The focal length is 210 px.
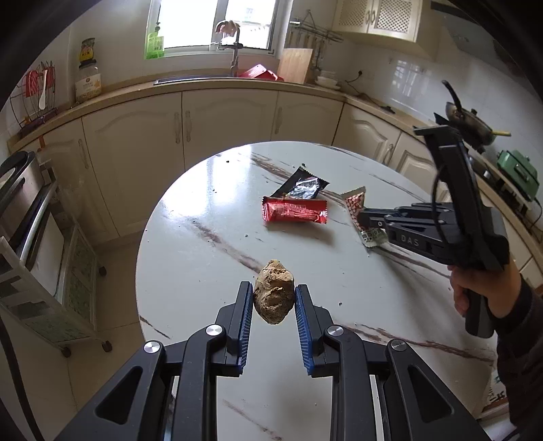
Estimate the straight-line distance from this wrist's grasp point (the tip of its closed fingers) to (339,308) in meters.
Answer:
0.106

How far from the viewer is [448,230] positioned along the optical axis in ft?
0.491

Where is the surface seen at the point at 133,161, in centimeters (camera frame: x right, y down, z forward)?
(-60.0, -34.1, 73.7)

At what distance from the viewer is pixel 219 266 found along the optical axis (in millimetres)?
217

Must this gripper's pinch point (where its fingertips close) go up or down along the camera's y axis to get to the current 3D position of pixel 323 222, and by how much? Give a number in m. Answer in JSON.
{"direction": "up", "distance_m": 0.059}

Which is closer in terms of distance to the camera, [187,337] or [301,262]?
[187,337]

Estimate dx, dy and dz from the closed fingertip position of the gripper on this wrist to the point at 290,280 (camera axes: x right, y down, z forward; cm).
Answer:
(1.0, -1.2, -0.5)

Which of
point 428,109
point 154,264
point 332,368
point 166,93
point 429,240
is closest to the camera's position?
point 332,368

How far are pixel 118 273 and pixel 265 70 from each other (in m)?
1.329

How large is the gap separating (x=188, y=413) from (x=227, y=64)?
1533 millimetres

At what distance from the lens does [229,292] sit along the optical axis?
7.83 inches

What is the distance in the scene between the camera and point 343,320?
0.197 m

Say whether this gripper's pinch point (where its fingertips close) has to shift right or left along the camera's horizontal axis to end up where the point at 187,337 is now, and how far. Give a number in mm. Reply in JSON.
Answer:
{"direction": "left", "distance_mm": 74}

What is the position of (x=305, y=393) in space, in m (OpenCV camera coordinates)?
(0.026, 0.125, 0.145)

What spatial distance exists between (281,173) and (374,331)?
288mm

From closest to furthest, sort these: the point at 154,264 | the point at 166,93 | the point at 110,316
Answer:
the point at 154,264
the point at 166,93
the point at 110,316

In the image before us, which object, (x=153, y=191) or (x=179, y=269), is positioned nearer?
(x=179, y=269)

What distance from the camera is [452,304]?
8.95 inches

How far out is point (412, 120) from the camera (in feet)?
3.602

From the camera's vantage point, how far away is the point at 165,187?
921mm

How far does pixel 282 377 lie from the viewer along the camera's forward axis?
0.153 meters

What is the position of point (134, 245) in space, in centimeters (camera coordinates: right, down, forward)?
(-80.3, 2.4, 106.1)

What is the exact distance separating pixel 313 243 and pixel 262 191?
0.383 feet

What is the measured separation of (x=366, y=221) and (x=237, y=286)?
17.5 cm

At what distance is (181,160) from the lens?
2.816 ft

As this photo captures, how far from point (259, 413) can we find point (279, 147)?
46.3 cm

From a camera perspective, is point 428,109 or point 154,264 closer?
point 154,264
